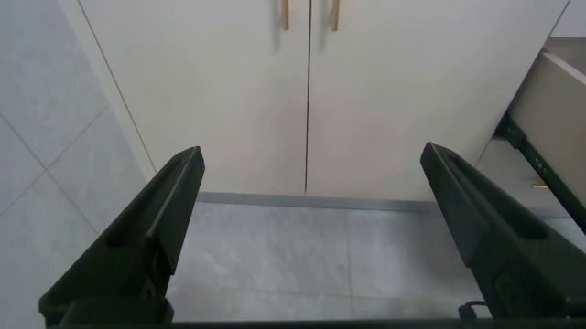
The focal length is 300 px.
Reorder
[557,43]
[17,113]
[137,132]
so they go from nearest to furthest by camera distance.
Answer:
[17,113], [557,43], [137,132]

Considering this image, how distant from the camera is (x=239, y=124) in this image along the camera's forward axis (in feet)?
2.185

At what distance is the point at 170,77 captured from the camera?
1.925 ft

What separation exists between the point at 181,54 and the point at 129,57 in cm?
10.2

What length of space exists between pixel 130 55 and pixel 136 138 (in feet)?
0.703

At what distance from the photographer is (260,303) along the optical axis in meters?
0.766

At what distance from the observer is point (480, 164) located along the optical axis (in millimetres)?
713

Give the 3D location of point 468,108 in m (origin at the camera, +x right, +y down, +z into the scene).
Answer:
(0.369, -0.123, 0.605)

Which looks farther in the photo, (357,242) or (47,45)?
(357,242)

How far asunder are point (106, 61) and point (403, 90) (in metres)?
0.578

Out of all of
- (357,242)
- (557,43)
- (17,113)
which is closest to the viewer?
(17,113)

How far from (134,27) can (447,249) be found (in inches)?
36.75

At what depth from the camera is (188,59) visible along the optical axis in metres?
0.558

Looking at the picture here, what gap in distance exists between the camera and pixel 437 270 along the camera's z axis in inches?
31.87

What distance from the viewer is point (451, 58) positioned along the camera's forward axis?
1.745 feet

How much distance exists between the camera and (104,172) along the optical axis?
623 millimetres

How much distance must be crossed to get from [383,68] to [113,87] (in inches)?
21.15

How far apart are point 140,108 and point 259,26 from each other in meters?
0.325

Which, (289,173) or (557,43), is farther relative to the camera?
(289,173)

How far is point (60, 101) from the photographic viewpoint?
19.60 inches

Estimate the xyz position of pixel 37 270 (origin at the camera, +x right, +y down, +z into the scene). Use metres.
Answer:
(-0.399, 0.165, 0.468)

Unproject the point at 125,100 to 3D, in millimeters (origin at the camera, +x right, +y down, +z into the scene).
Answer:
(-348, -143, 631)

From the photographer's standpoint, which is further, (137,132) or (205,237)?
(205,237)
